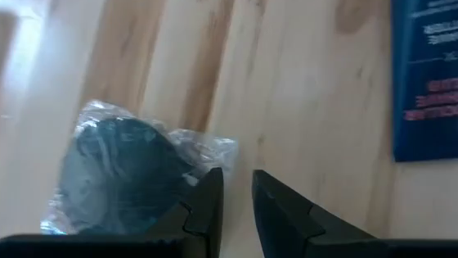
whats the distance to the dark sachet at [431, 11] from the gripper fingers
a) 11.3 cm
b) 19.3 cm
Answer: a)
